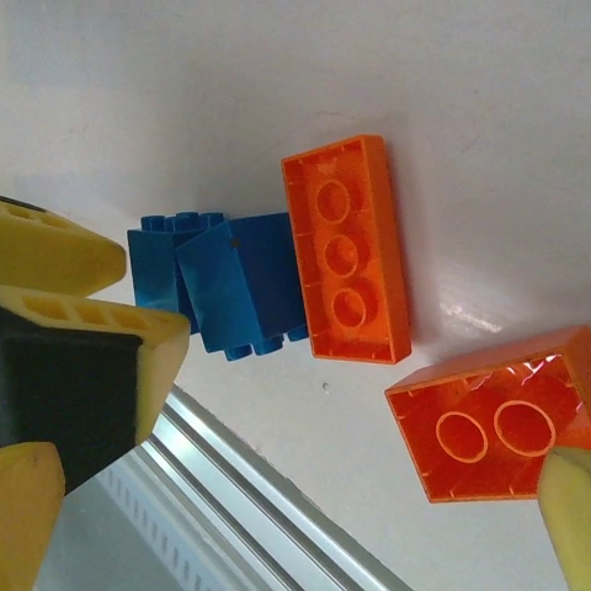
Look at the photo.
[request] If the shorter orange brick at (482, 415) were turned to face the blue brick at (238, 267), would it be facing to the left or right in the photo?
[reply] left
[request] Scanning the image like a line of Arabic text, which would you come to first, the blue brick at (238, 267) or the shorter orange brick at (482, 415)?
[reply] the shorter orange brick
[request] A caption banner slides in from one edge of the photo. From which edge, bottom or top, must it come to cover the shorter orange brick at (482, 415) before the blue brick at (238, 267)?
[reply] bottom
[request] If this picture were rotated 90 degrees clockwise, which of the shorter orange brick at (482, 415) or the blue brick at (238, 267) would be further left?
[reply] the shorter orange brick
